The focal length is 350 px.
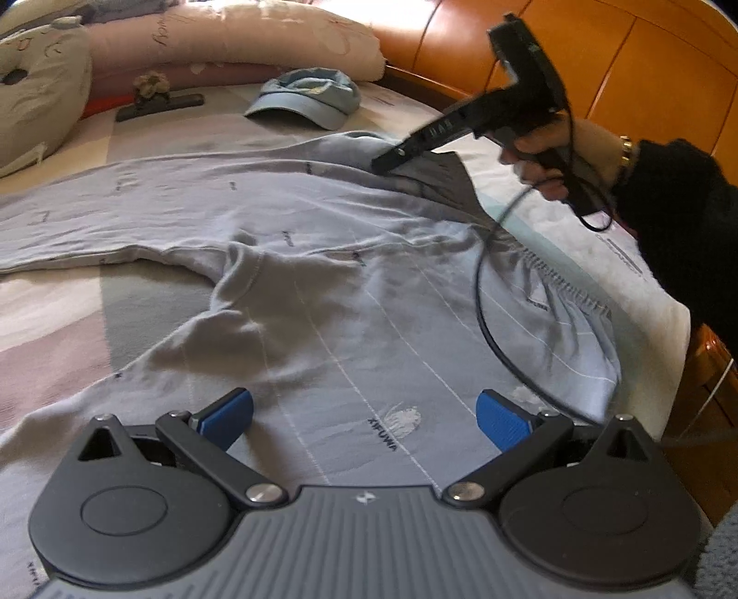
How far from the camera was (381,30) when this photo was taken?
832 mm

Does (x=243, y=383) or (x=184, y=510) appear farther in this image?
(x=243, y=383)

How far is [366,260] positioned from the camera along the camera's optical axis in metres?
0.24

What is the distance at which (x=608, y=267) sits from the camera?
0.35 metres

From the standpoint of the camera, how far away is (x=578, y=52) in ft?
1.50

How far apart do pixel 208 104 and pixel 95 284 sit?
45.4 centimetres

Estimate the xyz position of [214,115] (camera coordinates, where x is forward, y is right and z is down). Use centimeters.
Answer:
(43.1, -23.2, -30.1)

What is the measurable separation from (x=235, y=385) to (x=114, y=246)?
153mm

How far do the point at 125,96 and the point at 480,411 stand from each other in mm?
756

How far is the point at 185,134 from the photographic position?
36.5 cm

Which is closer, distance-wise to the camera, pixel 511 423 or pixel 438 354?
pixel 511 423

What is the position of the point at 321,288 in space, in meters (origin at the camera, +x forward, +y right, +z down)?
(0.208, -0.027, -0.014)

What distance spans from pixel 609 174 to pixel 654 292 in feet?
0.76

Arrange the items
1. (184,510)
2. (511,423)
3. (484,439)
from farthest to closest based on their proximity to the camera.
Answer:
1. (484,439)
2. (511,423)
3. (184,510)

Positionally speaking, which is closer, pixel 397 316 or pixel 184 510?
pixel 184 510

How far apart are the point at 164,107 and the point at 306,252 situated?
18.30 inches

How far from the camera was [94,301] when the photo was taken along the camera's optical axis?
0.17m

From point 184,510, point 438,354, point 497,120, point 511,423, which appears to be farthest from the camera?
point 497,120

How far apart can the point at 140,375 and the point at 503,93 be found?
31.0 cm

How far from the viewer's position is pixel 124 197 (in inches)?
9.69

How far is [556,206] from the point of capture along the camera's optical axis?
1.458ft

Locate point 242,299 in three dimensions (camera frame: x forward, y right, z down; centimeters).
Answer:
(18.1, -6.8, -0.7)

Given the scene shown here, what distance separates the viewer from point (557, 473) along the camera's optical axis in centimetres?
6.0
